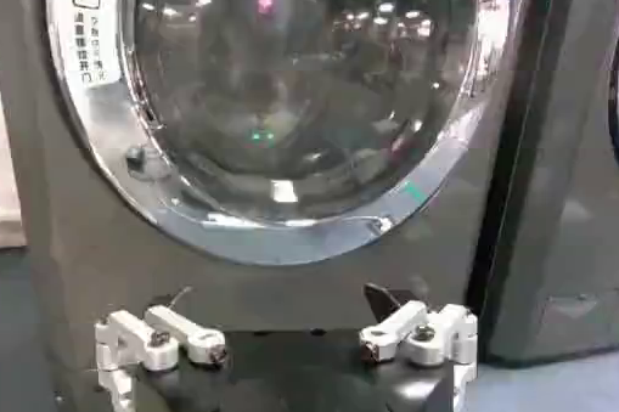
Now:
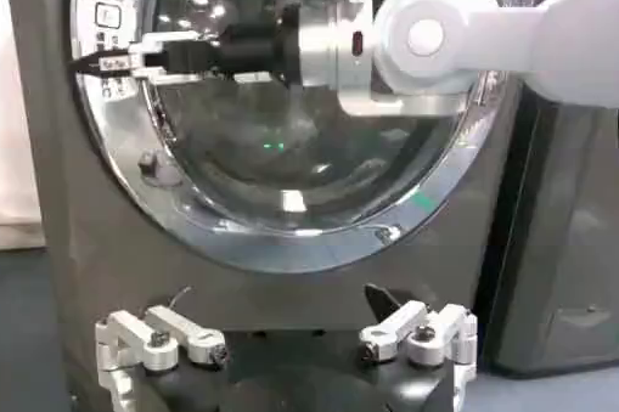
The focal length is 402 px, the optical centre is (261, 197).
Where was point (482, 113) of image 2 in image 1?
[472, 105]
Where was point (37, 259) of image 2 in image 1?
[17, 259]
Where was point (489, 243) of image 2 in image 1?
[481, 235]
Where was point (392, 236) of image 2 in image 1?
[383, 227]
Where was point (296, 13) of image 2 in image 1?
moved
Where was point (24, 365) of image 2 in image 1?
[8, 367]
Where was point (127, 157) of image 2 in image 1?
[111, 149]
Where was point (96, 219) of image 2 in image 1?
[80, 214]
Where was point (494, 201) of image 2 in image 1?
[486, 192]
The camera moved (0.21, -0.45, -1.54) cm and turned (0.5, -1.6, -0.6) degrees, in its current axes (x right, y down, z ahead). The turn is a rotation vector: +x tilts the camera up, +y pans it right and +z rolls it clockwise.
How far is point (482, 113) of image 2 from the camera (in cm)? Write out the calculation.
Same point in image 1: (472, 105)
Lens distortion: small
Corrected for the turn = (472, 105) rotated by (-0.5, 1.6, 0.6) degrees = (487, 110)
Disparity in x = 487 − 482 = 5 px, too small to triangulate
Depth ≈ 52.8 cm
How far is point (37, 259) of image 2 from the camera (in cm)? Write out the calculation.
Same point in image 1: (17, 259)
Lens distortion: small
Corrected for the turn = (17, 259) rotated by (-0.5, 1.6, 0.6) degrees = (31, 259)
Disparity in x = 31 − 37 = -6 px, too small to triangulate
Depth ≈ 120.3 cm
